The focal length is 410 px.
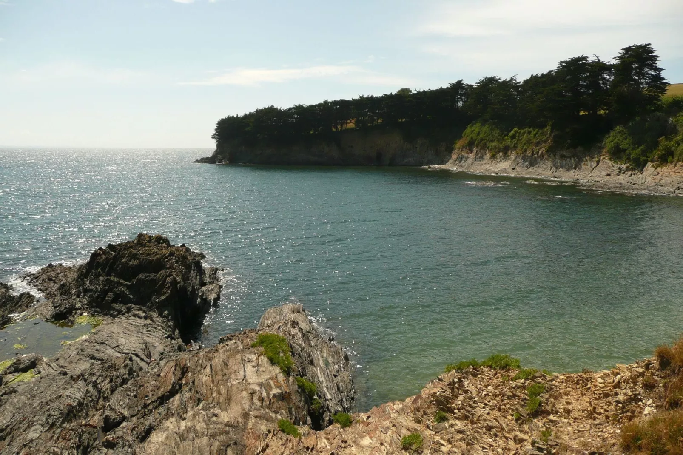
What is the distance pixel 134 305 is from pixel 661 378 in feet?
87.1

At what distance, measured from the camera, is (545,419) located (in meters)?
12.3

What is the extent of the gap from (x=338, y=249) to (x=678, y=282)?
85.1ft

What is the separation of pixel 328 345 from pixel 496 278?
15482 millimetres

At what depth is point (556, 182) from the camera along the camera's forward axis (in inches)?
3036

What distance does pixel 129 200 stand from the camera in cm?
7125

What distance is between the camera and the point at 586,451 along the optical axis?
10555mm

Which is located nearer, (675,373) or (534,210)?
(675,373)

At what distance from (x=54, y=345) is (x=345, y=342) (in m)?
15.9

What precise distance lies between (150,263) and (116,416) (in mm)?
16513

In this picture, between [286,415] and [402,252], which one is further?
[402,252]

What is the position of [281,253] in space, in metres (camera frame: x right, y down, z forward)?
(-5.63, 2.42, 38.75)

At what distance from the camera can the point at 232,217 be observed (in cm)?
5494

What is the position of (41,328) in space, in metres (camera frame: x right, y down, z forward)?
(-17.90, 6.04, 24.52)

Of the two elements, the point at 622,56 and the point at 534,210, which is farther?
the point at 622,56

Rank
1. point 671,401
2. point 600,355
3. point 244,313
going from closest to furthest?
1. point 671,401
2. point 600,355
3. point 244,313

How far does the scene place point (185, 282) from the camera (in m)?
27.5

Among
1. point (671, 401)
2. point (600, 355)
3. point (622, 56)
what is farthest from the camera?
point (622, 56)

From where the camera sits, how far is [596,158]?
249ft

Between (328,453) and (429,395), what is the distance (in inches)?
161

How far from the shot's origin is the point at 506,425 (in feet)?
40.5

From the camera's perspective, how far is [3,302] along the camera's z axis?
2686 centimetres

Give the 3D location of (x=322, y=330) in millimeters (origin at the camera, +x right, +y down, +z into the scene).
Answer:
(-1117, 6061, 24281)
